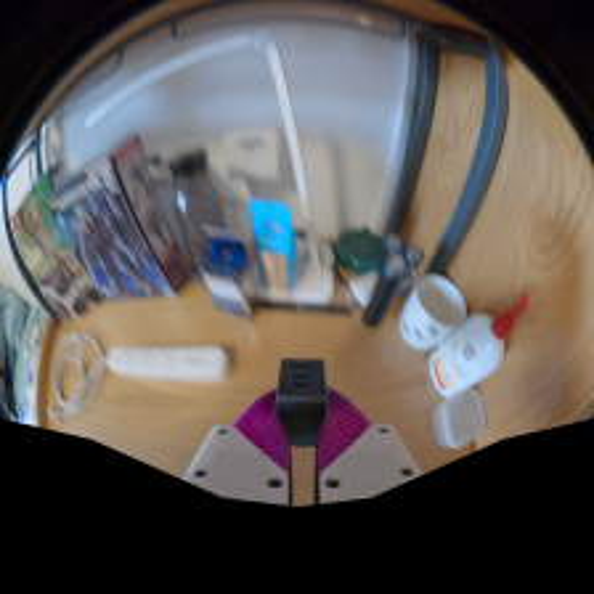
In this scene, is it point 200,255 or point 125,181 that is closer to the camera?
point 125,181

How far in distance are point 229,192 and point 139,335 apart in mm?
328

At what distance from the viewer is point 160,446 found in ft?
0.779

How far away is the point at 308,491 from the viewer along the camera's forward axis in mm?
216

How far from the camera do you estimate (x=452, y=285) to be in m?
0.315

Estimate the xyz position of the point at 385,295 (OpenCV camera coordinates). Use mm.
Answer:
(121, -1, 303)

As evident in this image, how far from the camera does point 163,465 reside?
21.9cm

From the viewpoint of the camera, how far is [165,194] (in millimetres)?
363

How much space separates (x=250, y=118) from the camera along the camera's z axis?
30.7 centimetres

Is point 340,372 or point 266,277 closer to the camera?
point 340,372

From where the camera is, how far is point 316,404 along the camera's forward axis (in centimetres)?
11.0

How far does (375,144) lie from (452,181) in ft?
0.559

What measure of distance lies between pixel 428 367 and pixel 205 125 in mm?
566

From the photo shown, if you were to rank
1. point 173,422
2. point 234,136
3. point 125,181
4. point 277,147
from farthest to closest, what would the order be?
point 277,147 → point 234,136 → point 173,422 → point 125,181

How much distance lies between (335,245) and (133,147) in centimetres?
40.1

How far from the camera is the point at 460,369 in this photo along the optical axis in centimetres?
24.4

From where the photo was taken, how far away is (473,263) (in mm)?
277

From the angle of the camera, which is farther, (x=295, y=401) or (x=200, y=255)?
(x=200, y=255)

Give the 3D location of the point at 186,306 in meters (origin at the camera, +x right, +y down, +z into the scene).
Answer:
(-0.203, 0.018, 0.393)

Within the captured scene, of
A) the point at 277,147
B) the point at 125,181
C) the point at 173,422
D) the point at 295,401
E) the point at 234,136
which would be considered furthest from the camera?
the point at 277,147

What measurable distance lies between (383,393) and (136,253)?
0.436m

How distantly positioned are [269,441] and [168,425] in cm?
27.8

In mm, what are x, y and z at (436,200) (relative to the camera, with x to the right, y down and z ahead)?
(253, -175, 340)
